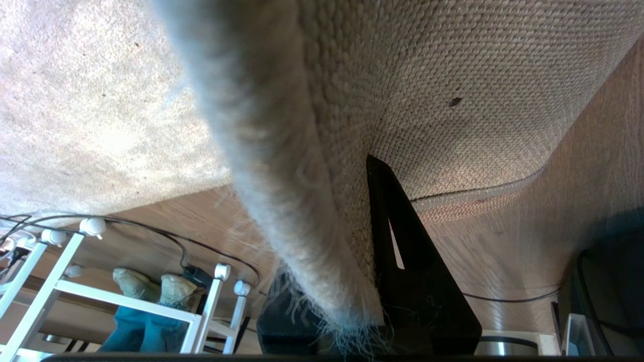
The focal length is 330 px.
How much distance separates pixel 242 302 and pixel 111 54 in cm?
79.6

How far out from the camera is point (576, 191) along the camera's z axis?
0.37 metres

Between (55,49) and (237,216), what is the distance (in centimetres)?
37.1

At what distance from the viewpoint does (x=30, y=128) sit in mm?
449

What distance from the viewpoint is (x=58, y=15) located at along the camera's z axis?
289 millimetres

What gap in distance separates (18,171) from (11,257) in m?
0.56

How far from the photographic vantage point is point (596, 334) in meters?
0.41

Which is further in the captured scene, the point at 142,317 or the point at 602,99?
the point at 142,317

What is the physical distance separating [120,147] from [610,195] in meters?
0.63

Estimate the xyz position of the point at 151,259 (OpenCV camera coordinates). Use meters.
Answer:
(-0.513, 0.219, 0.958)

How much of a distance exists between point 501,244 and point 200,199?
0.51 m

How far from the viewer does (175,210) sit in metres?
0.63

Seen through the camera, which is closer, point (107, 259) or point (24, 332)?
point (24, 332)

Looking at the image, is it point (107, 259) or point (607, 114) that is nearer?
point (607, 114)

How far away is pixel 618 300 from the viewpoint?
39.1 centimetres

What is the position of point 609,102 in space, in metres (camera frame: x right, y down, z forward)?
(0.240, -0.070, 0.273)

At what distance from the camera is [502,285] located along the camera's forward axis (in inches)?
25.70

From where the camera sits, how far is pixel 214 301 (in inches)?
32.19

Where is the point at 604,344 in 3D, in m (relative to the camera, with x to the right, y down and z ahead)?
(0.334, 0.191, 0.388)

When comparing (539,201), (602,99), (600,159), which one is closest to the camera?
(602,99)

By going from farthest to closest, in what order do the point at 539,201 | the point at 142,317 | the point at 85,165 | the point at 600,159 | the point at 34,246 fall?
the point at 142,317, the point at 34,246, the point at 85,165, the point at 539,201, the point at 600,159

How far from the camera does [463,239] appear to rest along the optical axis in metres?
0.52

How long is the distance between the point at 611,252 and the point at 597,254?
21 mm
